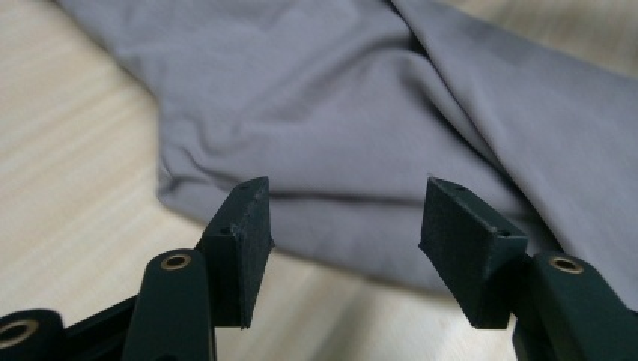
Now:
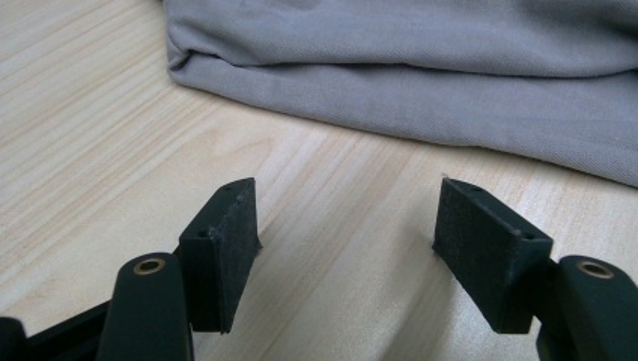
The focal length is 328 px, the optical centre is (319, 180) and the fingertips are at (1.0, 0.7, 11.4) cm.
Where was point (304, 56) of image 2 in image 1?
[293, 190]
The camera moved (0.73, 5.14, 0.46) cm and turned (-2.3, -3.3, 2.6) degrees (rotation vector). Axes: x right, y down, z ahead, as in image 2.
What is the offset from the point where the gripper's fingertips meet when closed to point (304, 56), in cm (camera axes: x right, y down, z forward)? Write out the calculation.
In image 1: (293, 190)
Lens distortion: small
Without the rotation = (293, 190) rotated by (2.3, 3.3, -2.6) degrees = (312, 178)
Parallax in y = 178 − 56 = 122 px
Pixels from centre = 178 − 180 = -2 px
Depth = (focal length × move down − pixels from centre × move ahead) / parallax = (328 × 5.14 − (-2) × 0.46) / 122 = (1685.92 − (-0.92)) / 122 = 1686.84 / 122 = 13.8 cm
Right of the camera = (x − centre x) × depth / focal length = (304 − 319) × 13.8 / 328 = -0.6 cm
Down from the camera = (y − centre y) × depth / focal length = (56 − 180) × 13.8 / 328 = -5.2 cm
Offset = (right, down, depth) − fingertips = (-0.6, -5.2, 13.8) − (1.0, 0.7, 11.4) = (-1.6, -5.9, 2.4) cm
Between the fingers? no
